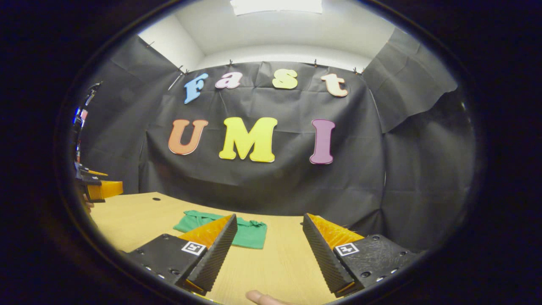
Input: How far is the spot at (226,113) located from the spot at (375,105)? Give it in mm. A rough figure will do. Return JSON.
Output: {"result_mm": 1145}
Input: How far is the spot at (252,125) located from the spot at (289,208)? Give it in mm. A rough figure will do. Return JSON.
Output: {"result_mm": 647}
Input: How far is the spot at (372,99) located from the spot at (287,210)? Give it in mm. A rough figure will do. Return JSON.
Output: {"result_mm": 1154}
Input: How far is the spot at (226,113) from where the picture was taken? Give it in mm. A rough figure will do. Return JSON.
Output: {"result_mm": 871}
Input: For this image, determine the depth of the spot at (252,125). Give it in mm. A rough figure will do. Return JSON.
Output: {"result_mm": 853}
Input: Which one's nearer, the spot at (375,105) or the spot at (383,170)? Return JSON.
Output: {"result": "spot at (383,170)"}
